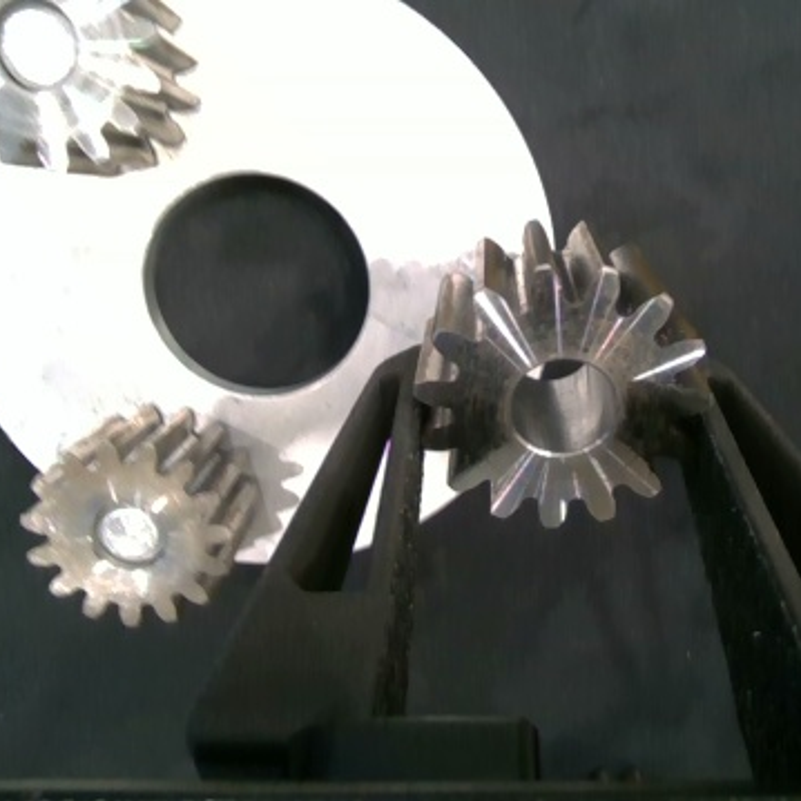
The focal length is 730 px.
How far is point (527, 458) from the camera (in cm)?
10.5
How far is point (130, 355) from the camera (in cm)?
16.1
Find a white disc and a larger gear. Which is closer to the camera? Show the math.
White disc: pixel (353, 110), depth ≈ 14.8 cm
Larger gear: pixel (538, 367), depth ≈ 10.1 cm
Compare the depths: 10.1 < 14.8
Closer: larger gear
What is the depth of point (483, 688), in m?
0.206
